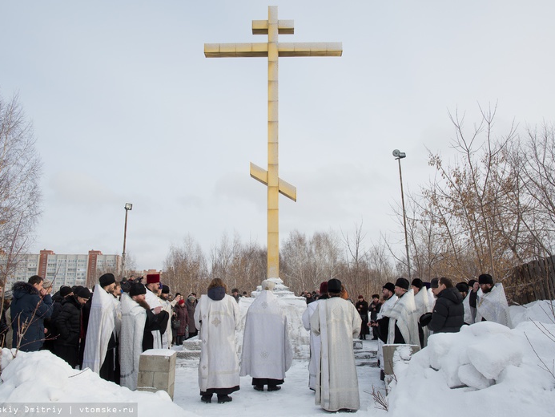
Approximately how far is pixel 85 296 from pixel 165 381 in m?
2.14

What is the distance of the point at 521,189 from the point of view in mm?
12663

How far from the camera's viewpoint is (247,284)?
1630 inches

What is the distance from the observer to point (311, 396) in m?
6.73

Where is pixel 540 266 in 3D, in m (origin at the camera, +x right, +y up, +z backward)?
(6.06, -1.34, -10.47)

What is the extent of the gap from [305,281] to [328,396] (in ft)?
120

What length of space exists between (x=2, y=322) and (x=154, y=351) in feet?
8.94

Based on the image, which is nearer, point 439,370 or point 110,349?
point 439,370

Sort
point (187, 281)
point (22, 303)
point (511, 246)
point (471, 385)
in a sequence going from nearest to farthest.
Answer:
point (471, 385)
point (22, 303)
point (511, 246)
point (187, 281)

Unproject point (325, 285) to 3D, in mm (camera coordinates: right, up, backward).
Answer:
(695, -1120, -6557)

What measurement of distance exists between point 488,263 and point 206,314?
733cm

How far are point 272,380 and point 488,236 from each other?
4936 millimetres

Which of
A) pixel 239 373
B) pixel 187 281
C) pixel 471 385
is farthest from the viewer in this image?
pixel 187 281

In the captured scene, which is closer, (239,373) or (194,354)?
(239,373)

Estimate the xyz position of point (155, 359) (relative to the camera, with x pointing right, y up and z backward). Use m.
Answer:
(-1.43, -1.78, -5.29)

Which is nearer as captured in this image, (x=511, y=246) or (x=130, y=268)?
(x=511, y=246)

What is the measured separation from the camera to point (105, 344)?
6.07 m

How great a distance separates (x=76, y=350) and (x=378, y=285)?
22432 mm

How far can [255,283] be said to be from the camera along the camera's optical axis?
45.4m

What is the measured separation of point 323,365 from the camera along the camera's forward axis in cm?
587

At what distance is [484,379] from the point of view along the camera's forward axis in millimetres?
4056

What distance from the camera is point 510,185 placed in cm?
1094

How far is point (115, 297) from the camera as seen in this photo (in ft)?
23.1
